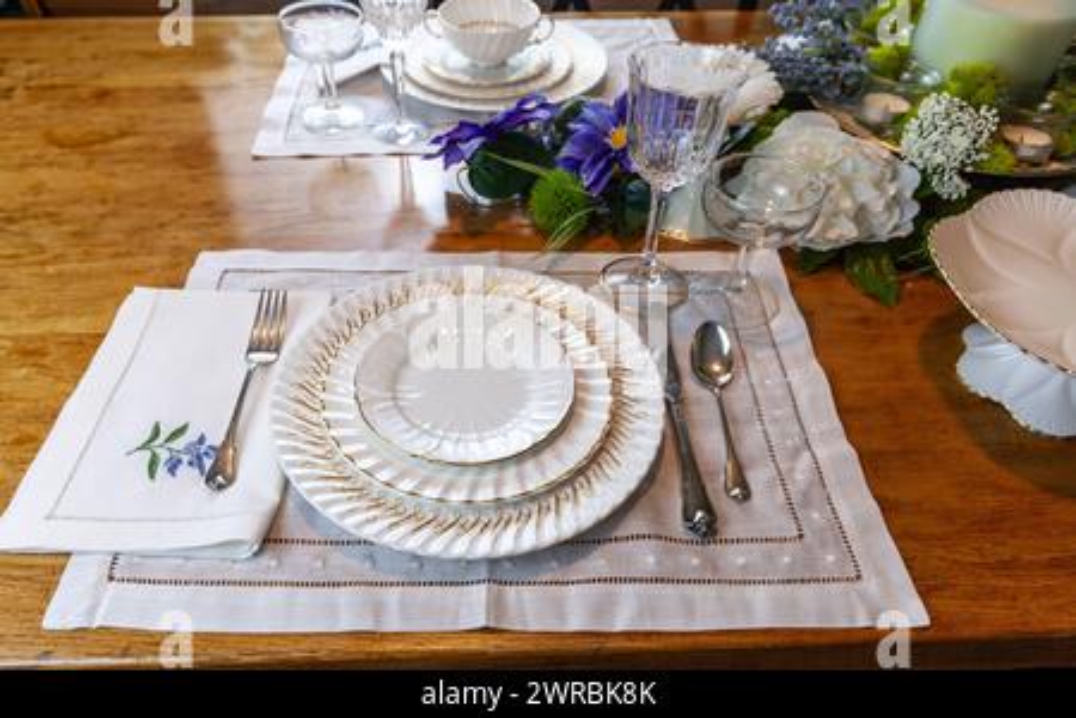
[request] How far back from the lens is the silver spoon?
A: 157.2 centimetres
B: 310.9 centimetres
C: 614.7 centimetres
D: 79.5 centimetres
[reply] D
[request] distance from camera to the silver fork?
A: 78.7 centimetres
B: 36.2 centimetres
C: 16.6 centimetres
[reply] A
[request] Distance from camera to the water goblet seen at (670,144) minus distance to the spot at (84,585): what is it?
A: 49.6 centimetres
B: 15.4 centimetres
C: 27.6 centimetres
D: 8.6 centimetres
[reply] B
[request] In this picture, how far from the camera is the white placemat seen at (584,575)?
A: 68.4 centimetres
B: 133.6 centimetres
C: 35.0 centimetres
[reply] A
